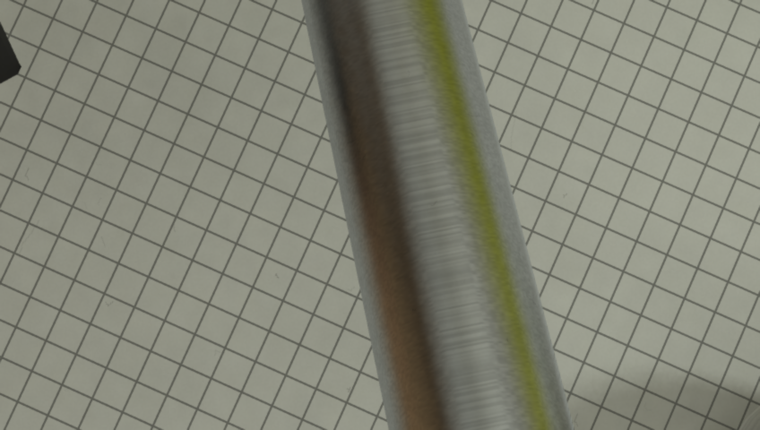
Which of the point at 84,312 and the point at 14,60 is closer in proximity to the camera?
the point at 14,60

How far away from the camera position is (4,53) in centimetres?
52.7

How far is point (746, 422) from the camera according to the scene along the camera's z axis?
0.602m

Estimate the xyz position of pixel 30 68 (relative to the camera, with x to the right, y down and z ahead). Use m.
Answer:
(-0.117, -0.049, 0.651)

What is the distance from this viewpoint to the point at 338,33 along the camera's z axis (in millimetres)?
478

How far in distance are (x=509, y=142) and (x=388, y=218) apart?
8.18 inches

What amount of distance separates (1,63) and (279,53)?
142 millimetres

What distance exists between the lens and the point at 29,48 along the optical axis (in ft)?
2.139

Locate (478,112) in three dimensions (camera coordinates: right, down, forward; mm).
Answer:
(24, -25, 466)

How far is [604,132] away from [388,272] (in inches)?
8.84

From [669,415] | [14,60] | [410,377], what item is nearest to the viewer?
[410,377]

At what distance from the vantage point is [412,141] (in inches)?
17.86

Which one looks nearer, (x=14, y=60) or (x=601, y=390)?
(x=14, y=60)

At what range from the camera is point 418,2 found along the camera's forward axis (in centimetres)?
47.8

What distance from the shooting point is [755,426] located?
59.2 centimetres

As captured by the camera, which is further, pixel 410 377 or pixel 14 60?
pixel 14 60

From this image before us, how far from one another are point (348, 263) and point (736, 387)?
13.4 centimetres

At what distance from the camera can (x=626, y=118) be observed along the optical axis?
649 millimetres

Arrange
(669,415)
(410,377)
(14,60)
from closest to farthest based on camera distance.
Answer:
(410,377) < (14,60) < (669,415)

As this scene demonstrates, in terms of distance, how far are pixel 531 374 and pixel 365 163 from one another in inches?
2.70

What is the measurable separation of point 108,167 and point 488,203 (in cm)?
23.2

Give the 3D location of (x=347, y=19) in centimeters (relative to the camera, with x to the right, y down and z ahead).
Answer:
(-0.8, -4.8, 47.8)

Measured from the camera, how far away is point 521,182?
64.7 centimetres
